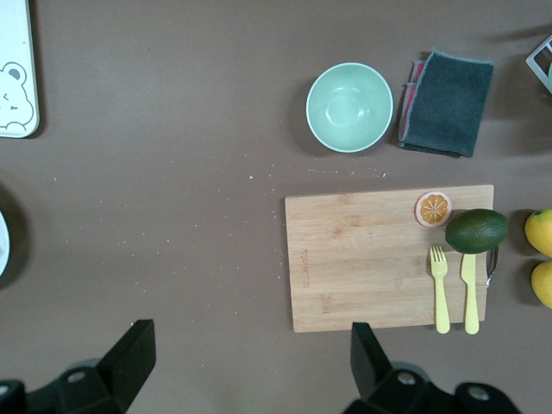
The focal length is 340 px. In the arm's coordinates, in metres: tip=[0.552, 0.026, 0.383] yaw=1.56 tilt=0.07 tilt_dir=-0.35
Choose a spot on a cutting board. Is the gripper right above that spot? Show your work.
Cutting board: pixel (359, 245)
Where the gripper would land: (274, 201)
Error right in the picture ≈ 0.136 m
Error up in the picture ≈ -0.072 m
Picture right, in the arm's axes = (cos(yaw), sin(yaw)) = (cos(1.56), sin(1.56)) = (0.011, 1.000)
Picture up, in the arm's axes = (-sin(yaw), cos(yaw)) = (-1.000, 0.011)
Move = error right × picture right + error up × picture up = 0.136 × (0.011, 1.000) + (-0.072) × (-1.000, 0.011) = (0.073, 0.135) m
Goal = tip + move = (0.552, 0.026) + (0.073, 0.135) = (0.625, 0.161) m
Distance to move = √(0.073² + 0.135²) = 0.153 m
Lined up (within 0.02 m)? 0.153 ≥ 0.02, so no
